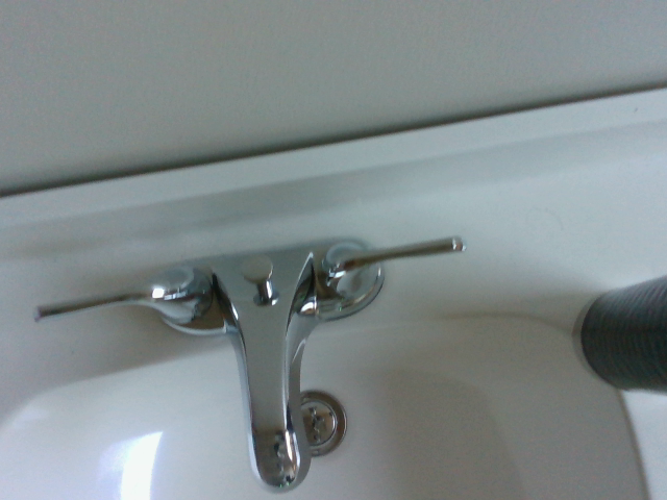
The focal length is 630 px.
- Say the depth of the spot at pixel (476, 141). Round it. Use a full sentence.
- The spot at pixel (476, 141) appears at a camera distance of 0.39 m.
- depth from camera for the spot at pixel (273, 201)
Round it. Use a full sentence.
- The distance between the lens and the spot at pixel (273, 201) is 0.40 m.
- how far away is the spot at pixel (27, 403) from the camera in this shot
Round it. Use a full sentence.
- The camera is separated from the spot at pixel (27, 403) by 0.40 m.
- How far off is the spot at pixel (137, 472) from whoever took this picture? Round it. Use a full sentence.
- The photo places the spot at pixel (137, 472) at a depth of 0.39 m.
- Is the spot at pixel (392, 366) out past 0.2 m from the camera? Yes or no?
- Yes.
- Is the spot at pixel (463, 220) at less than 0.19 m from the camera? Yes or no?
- No.
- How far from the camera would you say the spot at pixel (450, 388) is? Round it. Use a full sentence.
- From where the picture was taken, the spot at pixel (450, 388) is about 0.39 m away.
